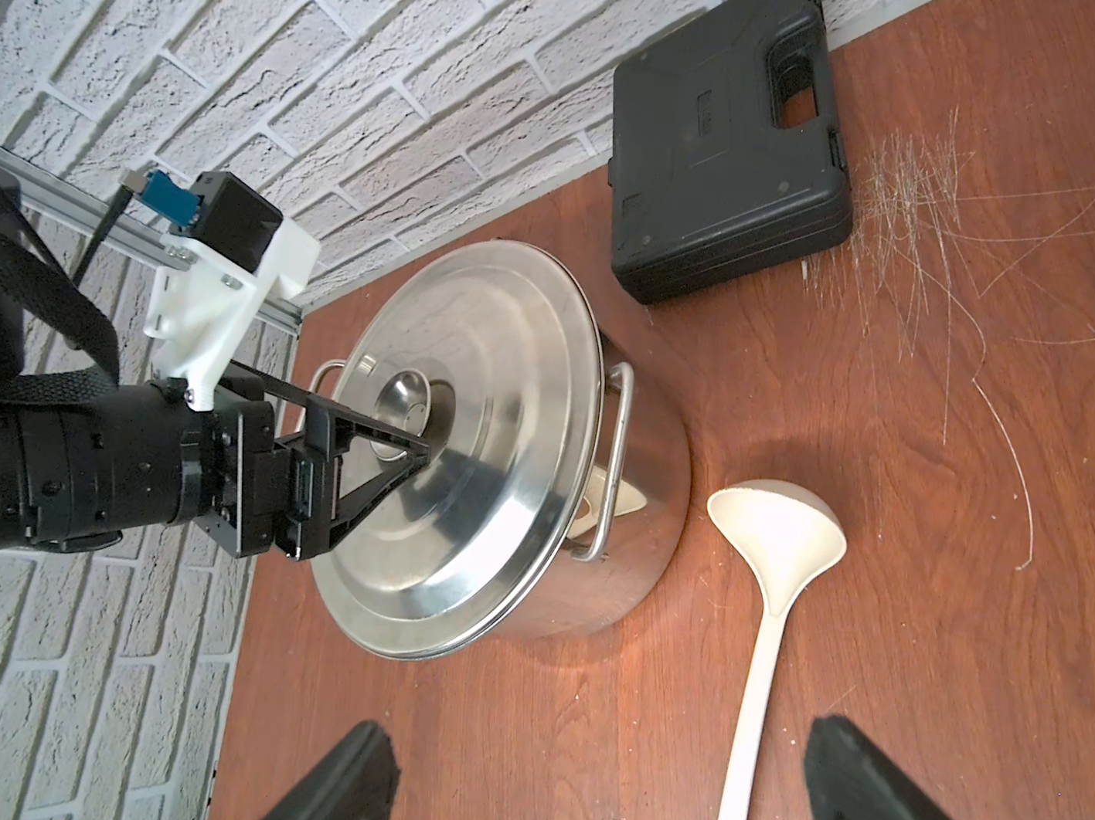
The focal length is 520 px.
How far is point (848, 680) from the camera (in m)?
0.332
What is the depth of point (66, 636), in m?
0.639
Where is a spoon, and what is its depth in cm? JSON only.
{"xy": [770, 516], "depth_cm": 33.6}
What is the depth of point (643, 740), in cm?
38.9
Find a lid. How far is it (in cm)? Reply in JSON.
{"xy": [487, 323], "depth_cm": 33.4}
